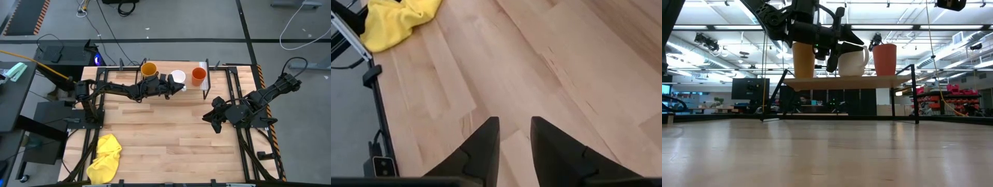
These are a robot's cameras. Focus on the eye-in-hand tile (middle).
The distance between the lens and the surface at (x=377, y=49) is 0.603 m.
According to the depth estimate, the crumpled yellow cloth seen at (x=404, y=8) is 0.553 m from the camera.
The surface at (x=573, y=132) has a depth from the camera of 0.348 m.
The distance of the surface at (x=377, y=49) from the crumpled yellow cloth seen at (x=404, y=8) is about 0.130 m.
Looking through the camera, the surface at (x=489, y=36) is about 0.476 m away.
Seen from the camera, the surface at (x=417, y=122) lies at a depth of 0.482 m.
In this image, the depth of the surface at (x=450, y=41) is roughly 0.520 m.
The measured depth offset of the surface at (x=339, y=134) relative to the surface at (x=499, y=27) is 1.452 m.
